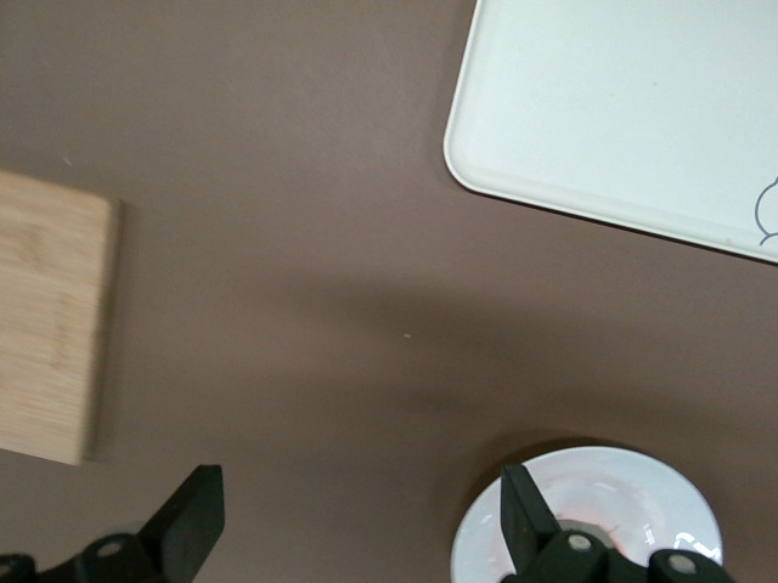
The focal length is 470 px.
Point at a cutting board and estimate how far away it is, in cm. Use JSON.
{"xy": [57, 231], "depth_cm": 37.4}
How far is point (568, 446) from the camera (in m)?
0.408
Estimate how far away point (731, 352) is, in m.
0.387
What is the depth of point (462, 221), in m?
0.375
